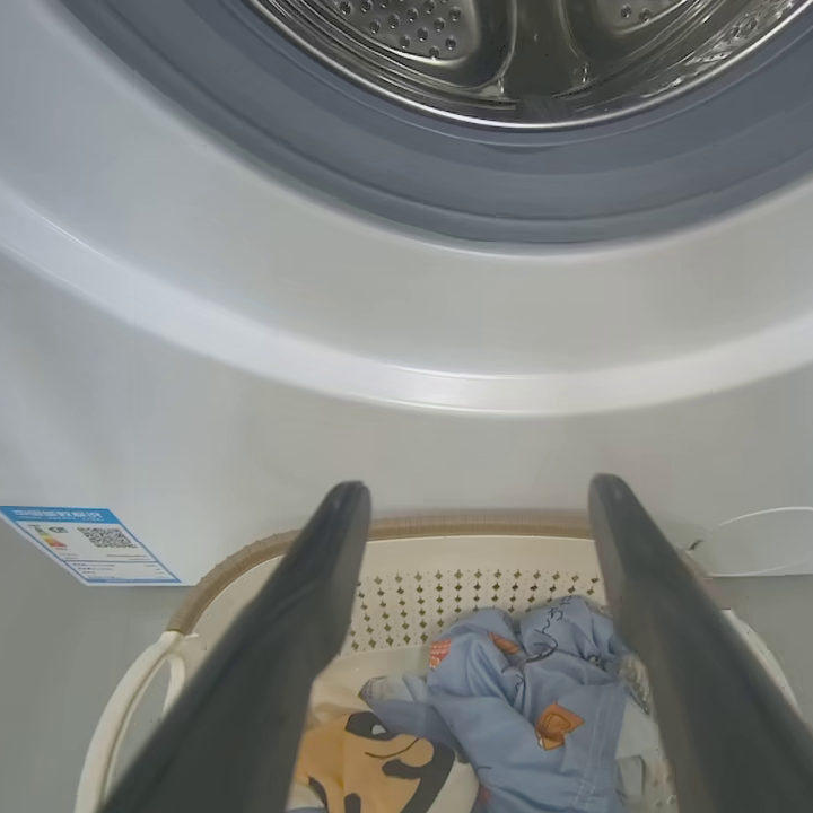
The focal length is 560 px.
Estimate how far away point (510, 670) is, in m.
0.32
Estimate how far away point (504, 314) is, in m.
0.23
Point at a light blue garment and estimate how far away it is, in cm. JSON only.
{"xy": [488, 692], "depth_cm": 31.5}
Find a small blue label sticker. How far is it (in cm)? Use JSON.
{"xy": [86, 540], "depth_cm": 33.3}
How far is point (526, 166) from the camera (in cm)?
21.1
